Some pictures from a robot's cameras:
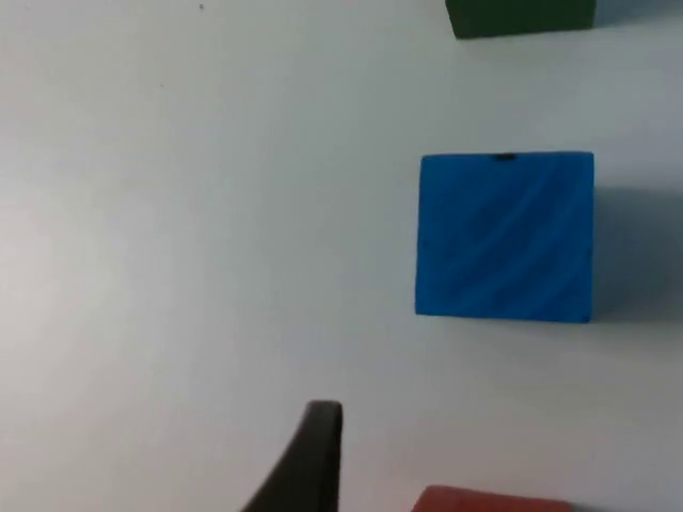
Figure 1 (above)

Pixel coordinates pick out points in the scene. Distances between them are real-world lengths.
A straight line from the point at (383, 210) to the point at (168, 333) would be 0.105 meters long.
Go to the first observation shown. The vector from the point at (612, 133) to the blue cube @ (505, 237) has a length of 0.080 meters.
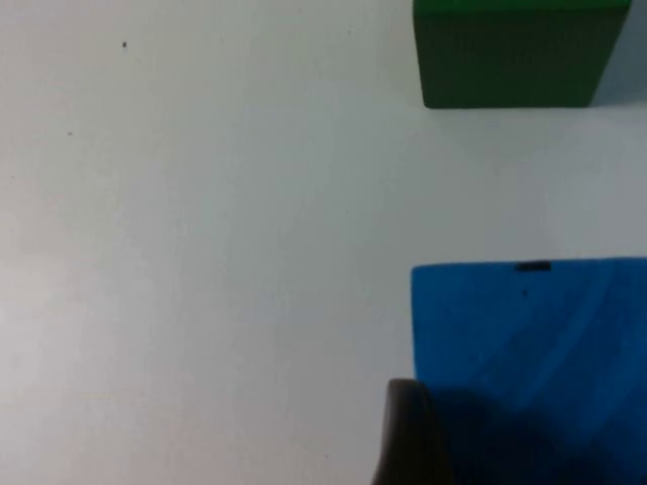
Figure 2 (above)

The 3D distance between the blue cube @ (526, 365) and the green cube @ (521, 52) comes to 0.091 meters.
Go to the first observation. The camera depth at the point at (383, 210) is 0.256 meters.
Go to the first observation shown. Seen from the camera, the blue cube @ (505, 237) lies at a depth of 0.187 meters.
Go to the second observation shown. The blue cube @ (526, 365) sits 0.119 meters from the camera.
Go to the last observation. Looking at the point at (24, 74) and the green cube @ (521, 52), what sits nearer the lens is the green cube @ (521, 52).
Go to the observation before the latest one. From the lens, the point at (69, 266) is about 0.294 meters away.
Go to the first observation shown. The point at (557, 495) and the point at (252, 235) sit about 0.151 meters from each other.
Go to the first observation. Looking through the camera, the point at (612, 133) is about 0.235 meters away.
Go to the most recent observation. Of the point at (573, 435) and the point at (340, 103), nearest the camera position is the point at (573, 435).
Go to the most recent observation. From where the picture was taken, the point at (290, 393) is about 0.192 meters away.
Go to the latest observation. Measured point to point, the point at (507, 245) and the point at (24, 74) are 0.195 meters apart.
